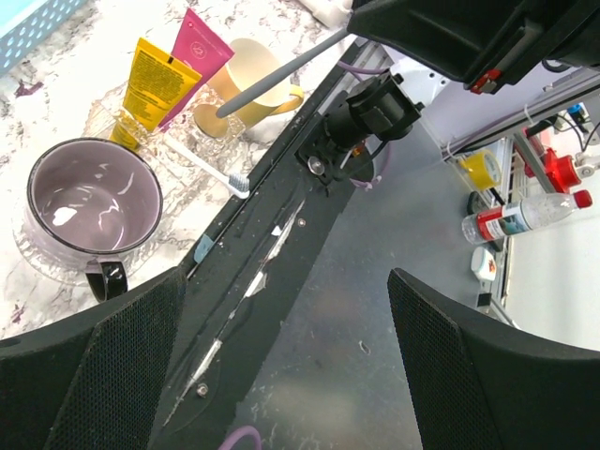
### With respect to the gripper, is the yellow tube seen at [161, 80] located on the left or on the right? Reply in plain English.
That's left.

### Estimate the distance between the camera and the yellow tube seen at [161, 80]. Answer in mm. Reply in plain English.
Somewhere near 271 millimetres.

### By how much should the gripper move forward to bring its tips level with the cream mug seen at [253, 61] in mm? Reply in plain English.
Something like 327 millimetres.

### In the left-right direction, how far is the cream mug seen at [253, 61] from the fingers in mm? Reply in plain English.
I'd say 49 millimetres left.

